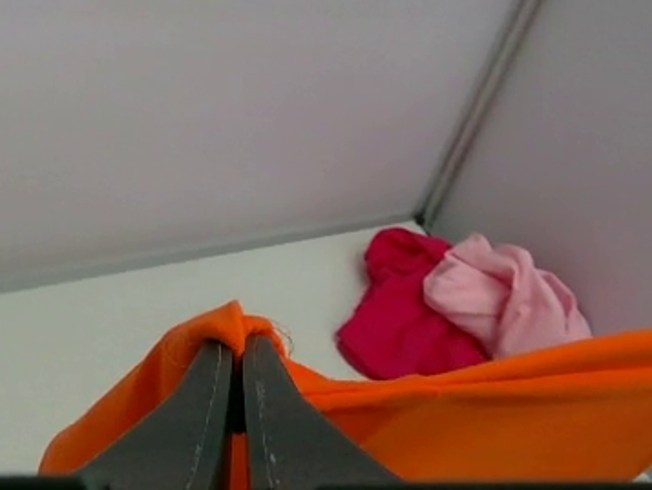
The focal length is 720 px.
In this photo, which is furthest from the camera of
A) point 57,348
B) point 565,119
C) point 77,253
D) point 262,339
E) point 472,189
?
point 472,189

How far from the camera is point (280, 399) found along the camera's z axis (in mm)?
102

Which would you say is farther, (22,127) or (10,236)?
(10,236)

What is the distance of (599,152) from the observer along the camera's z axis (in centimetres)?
100.1

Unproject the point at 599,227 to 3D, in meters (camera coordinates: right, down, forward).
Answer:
(0.370, -0.023, 1.019)

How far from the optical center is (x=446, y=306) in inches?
37.58

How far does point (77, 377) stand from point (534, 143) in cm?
71.8

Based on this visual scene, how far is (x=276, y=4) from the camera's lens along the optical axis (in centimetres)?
82.0

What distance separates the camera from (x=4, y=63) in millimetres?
686

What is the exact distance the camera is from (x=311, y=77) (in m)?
0.926

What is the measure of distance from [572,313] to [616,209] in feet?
0.494

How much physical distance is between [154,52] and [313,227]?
435 mm

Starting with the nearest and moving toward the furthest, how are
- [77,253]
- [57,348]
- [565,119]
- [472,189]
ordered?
[57,348], [77,253], [565,119], [472,189]

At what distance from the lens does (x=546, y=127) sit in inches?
41.85

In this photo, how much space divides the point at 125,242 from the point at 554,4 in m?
0.669

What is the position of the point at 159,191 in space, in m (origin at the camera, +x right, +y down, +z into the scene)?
(-0.216, -0.070, 0.913)

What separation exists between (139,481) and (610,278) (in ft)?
3.364

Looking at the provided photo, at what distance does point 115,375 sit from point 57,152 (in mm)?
264

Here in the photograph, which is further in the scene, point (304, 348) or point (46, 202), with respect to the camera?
point (304, 348)

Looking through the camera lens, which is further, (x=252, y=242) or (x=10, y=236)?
(x=252, y=242)

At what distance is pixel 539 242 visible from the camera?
3.607ft

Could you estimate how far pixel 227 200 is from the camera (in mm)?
990

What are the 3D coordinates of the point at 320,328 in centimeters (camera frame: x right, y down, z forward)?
(-0.9, 11.1, 96.3)
